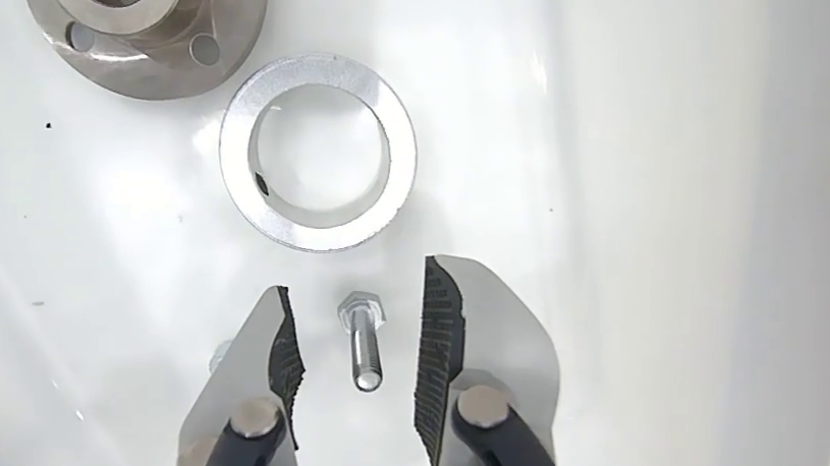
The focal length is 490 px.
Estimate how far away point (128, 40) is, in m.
0.108
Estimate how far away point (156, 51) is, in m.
0.115
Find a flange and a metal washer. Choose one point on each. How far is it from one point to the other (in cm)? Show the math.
Flange: at (173, 32), depth ≈ 11.0 cm
Metal washer: at (305, 229), depth ≈ 13.7 cm
Offset across the image ≈ 4.8 cm
Depth offset = 13.7 - 11.0 = 2.7 cm
Straight-line distance = √(offset across the image² + depth offset²) = √(4.8² + 2.7²) = 5.5 cm
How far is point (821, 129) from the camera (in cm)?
13.3
